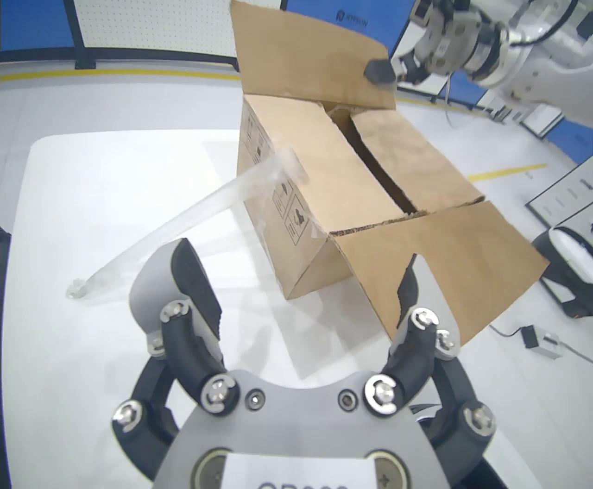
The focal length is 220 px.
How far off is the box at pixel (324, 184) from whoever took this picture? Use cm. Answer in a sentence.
The distance between the lens and the box at pixel (324, 184) is 22.9 cm.
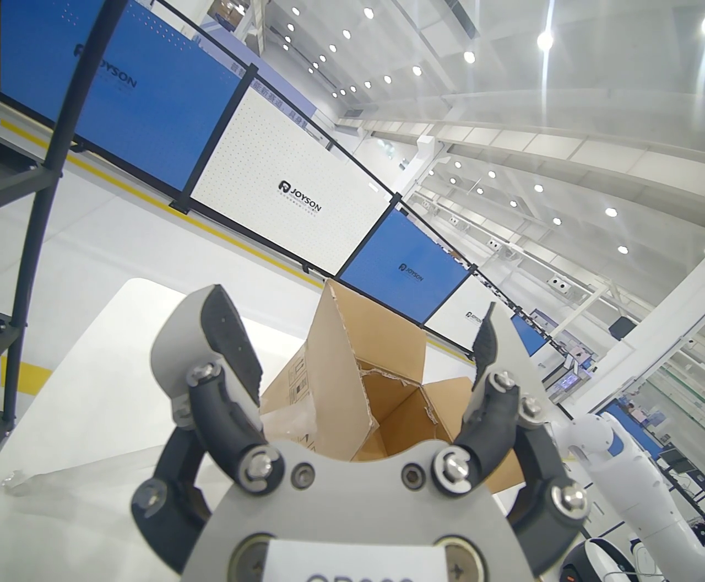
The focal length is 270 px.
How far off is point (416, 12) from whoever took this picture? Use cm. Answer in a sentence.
The distance between the lens and point (416, 12) is 482.4 cm.
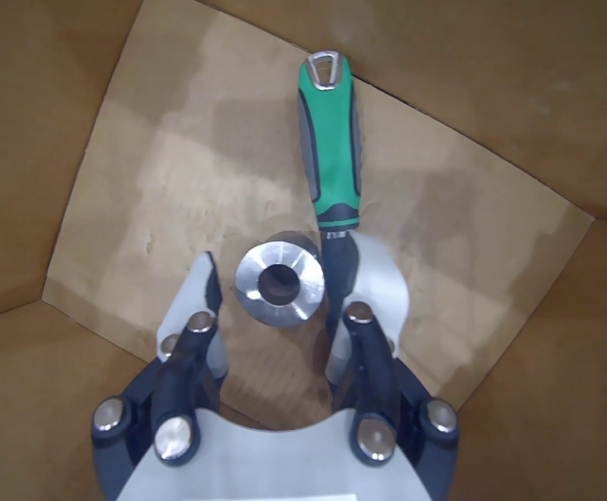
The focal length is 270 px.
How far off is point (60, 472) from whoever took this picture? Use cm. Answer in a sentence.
The distance between the lens and point (60, 472) is 10.6 cm.
